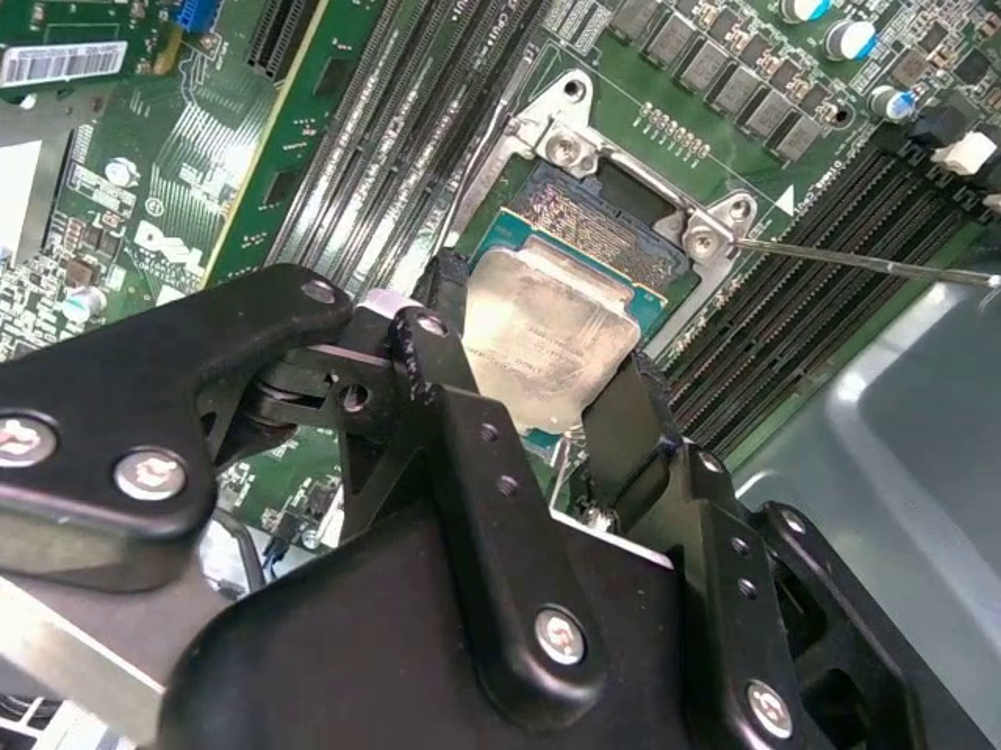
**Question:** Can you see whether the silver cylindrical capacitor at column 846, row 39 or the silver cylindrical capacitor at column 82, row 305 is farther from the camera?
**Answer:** silver cylindrical capacitor at column 82, row 305

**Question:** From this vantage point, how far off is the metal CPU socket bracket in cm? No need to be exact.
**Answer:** 16

